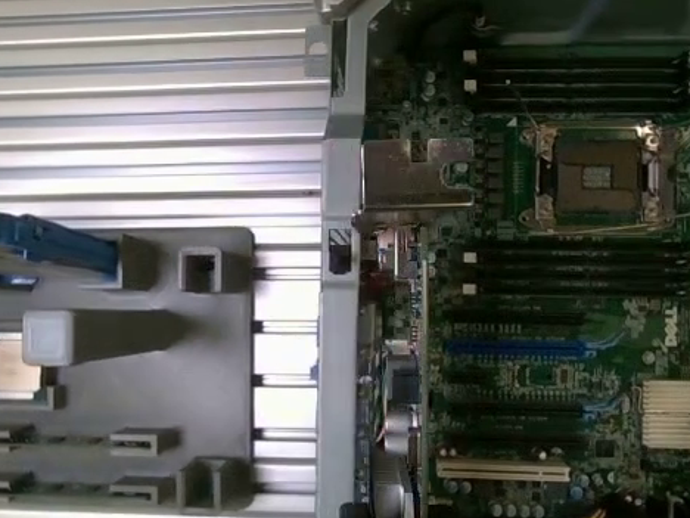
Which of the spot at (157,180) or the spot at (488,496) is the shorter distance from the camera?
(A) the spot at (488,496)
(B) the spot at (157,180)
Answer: (A)
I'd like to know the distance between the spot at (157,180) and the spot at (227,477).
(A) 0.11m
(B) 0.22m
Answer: (B)
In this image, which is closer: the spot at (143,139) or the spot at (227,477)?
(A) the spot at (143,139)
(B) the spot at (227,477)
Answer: (B)
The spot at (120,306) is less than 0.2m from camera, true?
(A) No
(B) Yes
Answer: (A)
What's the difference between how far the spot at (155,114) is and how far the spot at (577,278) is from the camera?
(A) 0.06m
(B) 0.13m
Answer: (A)
